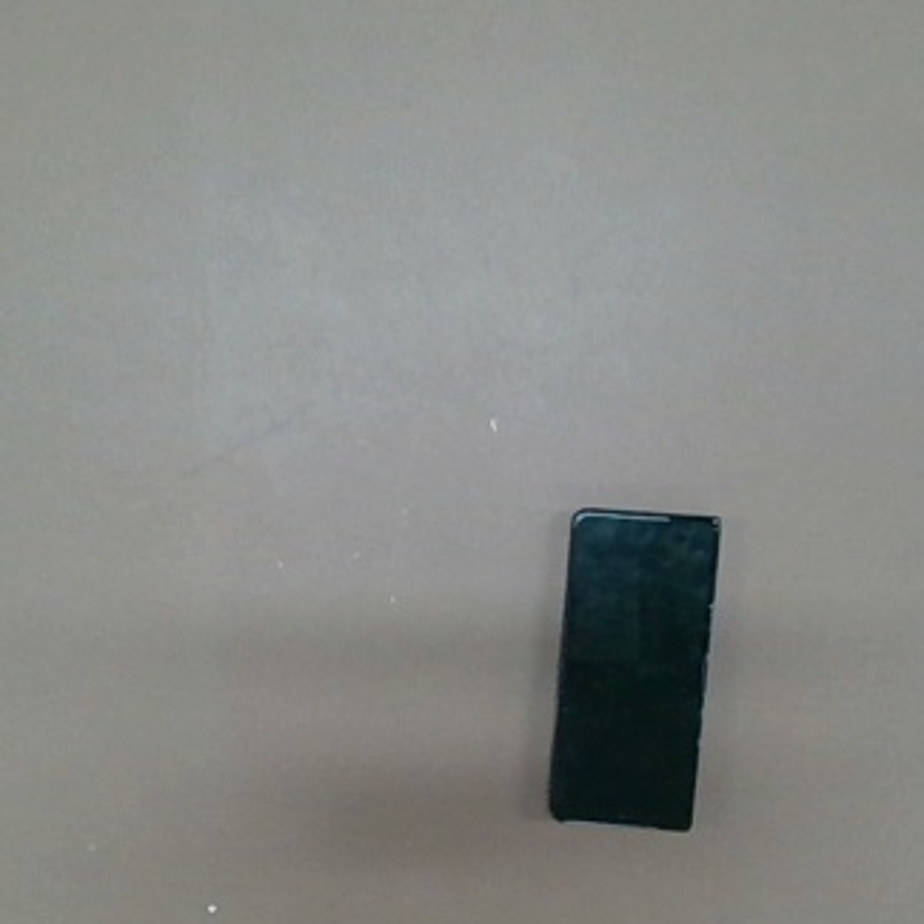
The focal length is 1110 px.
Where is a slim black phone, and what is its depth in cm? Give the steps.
Pixel: (640, 568)
Endpoints: (620, 822), (647, 515)
Apparent size = sqrt((647 - 620)^2 + (822 - 515)^2) = 308 px
Actual size ≈ 15.5 cm
Depth = focal length * actual size / apparent size = 1110 * 15.5 / 308 = 55.9 cm
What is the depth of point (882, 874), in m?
0.566
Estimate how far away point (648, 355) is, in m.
0.526
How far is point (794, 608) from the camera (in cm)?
54.5
